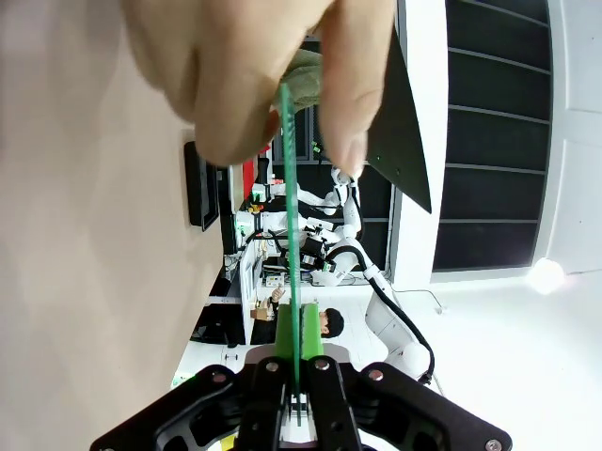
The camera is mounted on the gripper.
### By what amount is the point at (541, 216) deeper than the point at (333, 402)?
4.93 m

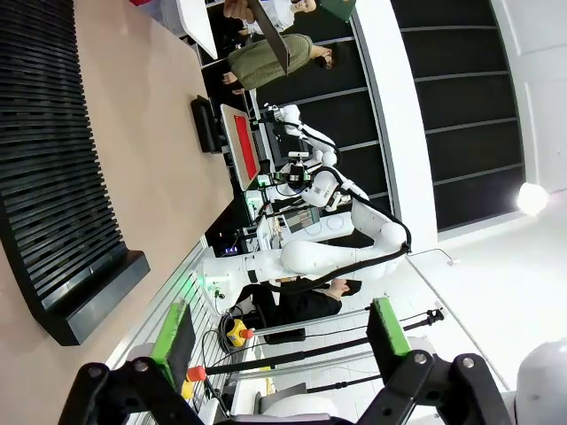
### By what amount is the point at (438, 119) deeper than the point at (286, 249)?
3.62 m

